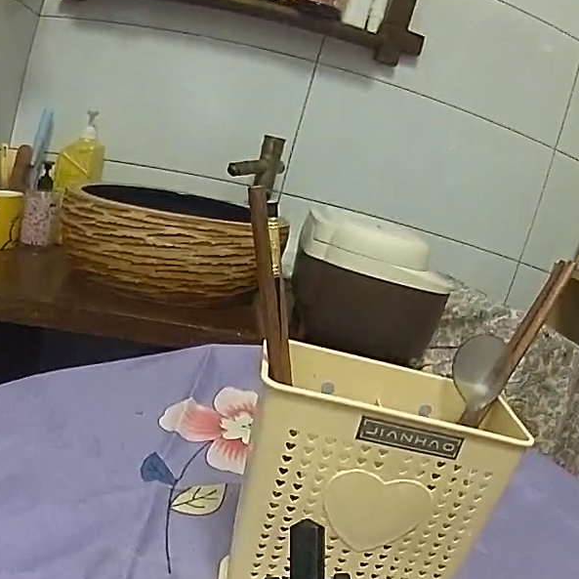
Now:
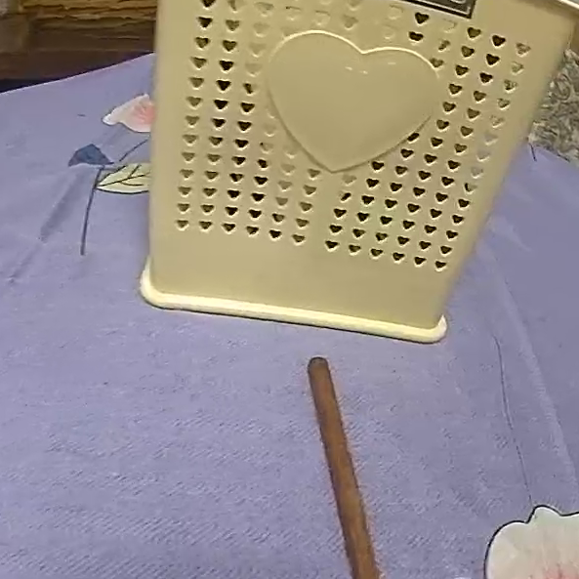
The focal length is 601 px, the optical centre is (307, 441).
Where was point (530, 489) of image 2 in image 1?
out of view
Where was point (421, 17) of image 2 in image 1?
[424, 460]
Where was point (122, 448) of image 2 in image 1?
out of view
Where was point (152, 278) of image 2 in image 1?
out of view
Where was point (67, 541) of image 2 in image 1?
out of view
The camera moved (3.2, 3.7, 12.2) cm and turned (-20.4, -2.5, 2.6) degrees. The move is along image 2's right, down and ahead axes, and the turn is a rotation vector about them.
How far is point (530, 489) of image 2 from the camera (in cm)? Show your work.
In image 1: out of view, so can't triangulate
Depth ~ 20.6 cm
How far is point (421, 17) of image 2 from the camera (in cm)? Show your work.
In image 1: (424, 460)
Lens distortion: too large to triangulate
Depth ~ 15.2 cm
